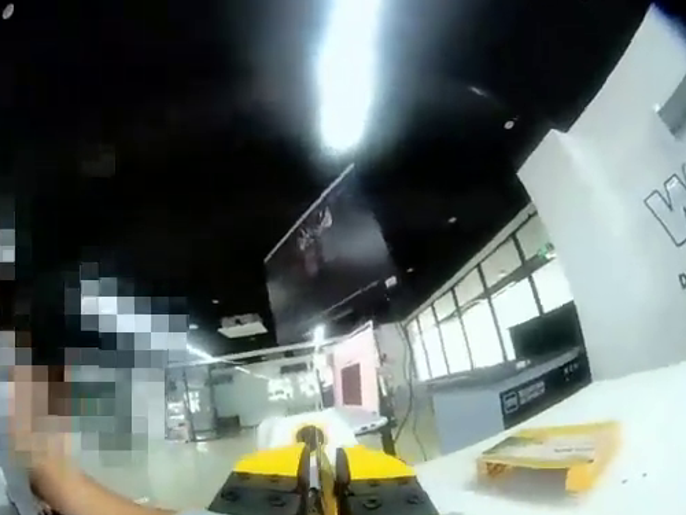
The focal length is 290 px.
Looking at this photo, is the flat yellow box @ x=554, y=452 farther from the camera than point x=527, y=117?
No
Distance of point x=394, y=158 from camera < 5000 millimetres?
Yes
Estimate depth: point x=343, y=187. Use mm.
769 millimetres from the camera.
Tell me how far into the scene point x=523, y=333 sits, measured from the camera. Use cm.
It's about 315 centimetres away.
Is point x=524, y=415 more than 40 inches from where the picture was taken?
Yes
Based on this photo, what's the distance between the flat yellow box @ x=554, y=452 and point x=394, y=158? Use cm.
Straight line: 246 centimetres.
